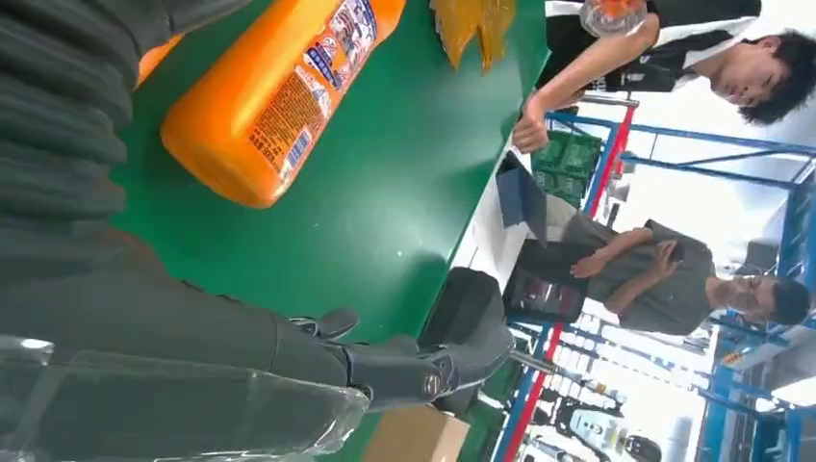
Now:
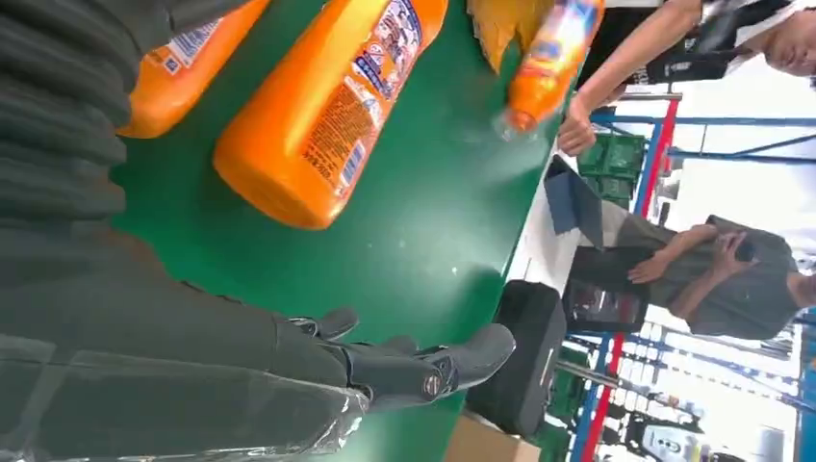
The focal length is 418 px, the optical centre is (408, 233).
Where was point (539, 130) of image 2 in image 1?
[495, 126]
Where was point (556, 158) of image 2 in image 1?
[510, 154]
